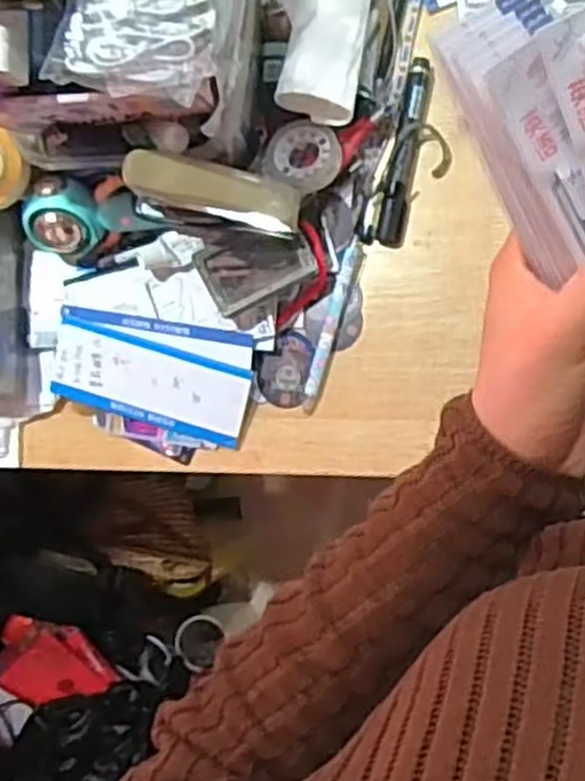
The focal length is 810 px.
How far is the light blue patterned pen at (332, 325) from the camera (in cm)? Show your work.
Opposite edges: (358, 241), (305, 412)
Real size across the view ≈ 13.3 cm
Size in the image = √((358 − 305)² + (412 − 241)²) = 179 px
Depth = focal length × real size ÷ size in the image = 810 × 13.3 ÷ 179 = 60.2 cm
